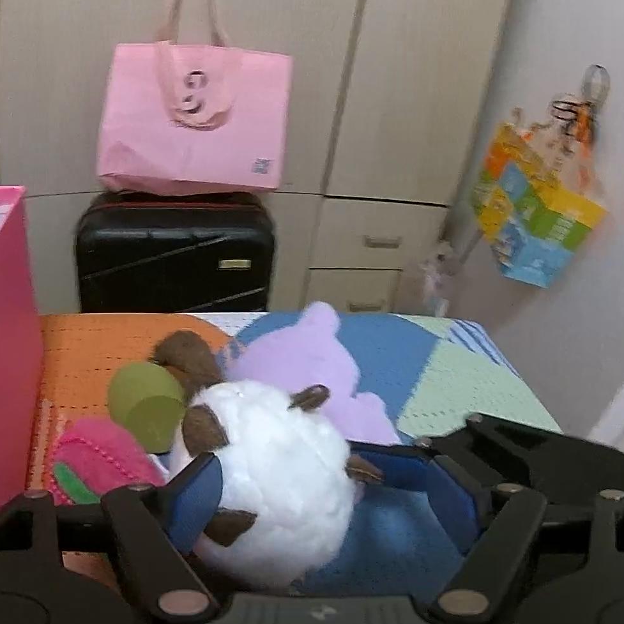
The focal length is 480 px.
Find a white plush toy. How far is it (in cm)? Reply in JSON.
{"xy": [281, 522], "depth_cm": 15.2}
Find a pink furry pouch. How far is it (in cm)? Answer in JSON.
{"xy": [96, 456], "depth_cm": 16.1}
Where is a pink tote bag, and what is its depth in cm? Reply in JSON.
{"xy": [192, 119], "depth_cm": 72.0}
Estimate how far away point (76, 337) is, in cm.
28.7
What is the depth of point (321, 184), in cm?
100.9
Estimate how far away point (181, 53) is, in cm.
68.6
